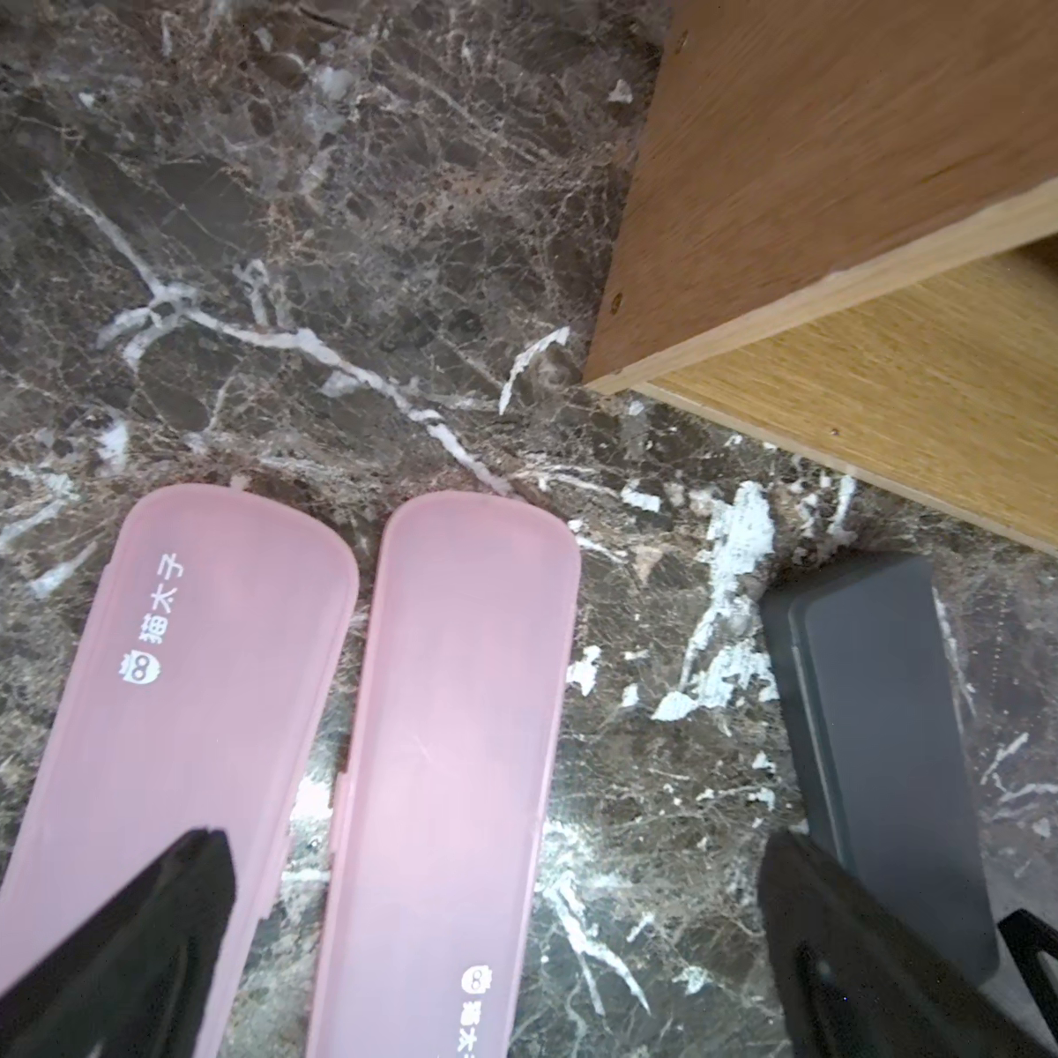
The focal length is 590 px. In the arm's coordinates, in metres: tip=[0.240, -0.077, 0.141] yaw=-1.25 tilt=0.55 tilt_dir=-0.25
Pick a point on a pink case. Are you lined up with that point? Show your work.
Pink case: at (473, 607)
Going straight down, the gripper lands at: (389, 679)
Offset right in the picture ~ 0.028 m
Offset up in the picture ~ 0.022 m
Picture right, in the arm's axes = (cos(yaw), sin(yaw)) = (cos(-1.25), sin(-1.25)) = (0.315, -0.949)
Picture up, in the arm's axes = (-sin(yaw), cos(yaw)) = (0.949, 0.315)
Move = offset right * picture right + offset up * picture up = 0.028 * (0.315, -0.949) + 0.022 * (0.949, 0.315) = (0.030, -0.020) m
Goal = tip + move = (0.240, -0.077) + (0.030, -0.020) = (0.270, -0.097) m
Distance to move = sqrt(0.030**2 + (-0.020)**2) = 0.036 m
Lined up (within 0.02 m)? 0.036 >= 0.02, so no
